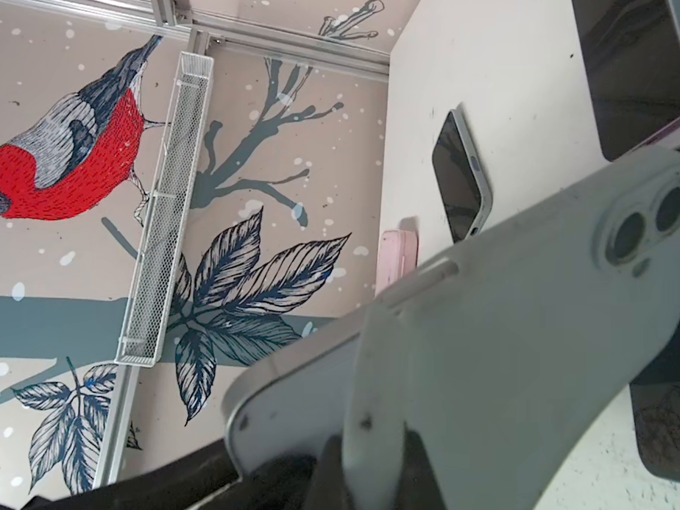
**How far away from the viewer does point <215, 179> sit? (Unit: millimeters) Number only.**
881

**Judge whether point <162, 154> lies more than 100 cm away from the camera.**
No

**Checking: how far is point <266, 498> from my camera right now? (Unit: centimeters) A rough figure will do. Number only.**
12

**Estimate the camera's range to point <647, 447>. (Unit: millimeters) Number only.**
263

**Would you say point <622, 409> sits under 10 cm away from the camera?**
No

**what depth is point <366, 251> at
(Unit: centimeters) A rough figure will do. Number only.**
92

